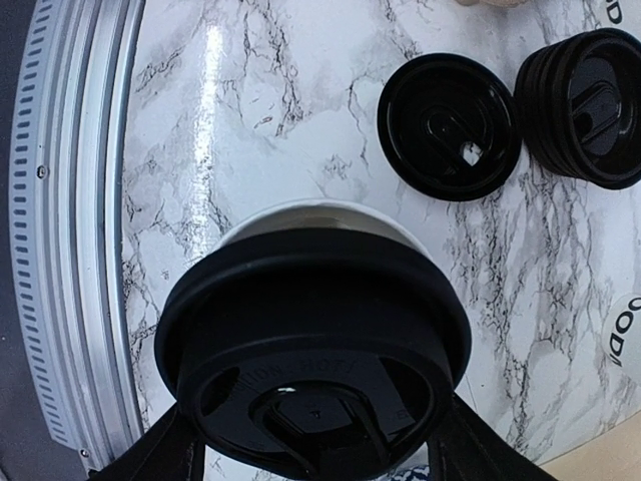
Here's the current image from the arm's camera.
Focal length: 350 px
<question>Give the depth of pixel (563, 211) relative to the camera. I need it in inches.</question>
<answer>8.1 inches</answer>
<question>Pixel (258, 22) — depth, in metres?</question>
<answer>0.195 metres</answer>
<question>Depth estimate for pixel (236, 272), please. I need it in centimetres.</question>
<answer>6.4 centimetres</answer>
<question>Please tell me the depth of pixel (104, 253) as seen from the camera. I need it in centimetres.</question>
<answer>22.3 centimetres</answer>
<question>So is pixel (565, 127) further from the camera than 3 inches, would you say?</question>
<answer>yep</answer>
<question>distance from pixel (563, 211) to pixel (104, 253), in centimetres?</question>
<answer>33.9 centimetres</answer>
